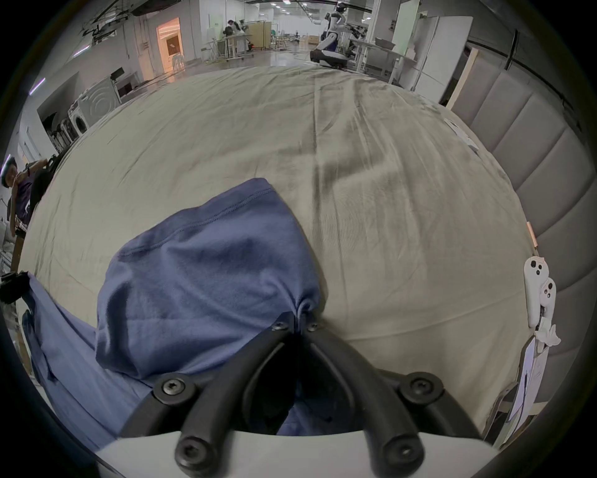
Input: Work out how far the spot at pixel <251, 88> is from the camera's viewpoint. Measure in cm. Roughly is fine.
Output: 28cm
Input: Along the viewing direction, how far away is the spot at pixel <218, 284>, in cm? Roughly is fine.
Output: 11cm
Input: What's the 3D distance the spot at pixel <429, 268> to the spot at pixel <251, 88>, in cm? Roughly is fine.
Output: 44cm
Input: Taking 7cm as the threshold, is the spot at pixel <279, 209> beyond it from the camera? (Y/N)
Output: Y
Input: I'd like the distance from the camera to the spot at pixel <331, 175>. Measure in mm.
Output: 163mm
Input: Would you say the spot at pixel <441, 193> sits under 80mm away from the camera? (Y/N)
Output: N
